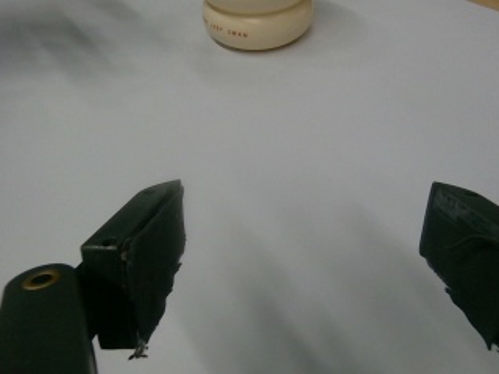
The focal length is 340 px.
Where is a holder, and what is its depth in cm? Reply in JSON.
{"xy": [256, 24], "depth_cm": 27.6}
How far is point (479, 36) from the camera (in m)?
0.300
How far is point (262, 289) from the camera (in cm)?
17.0
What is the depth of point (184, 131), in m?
0.243
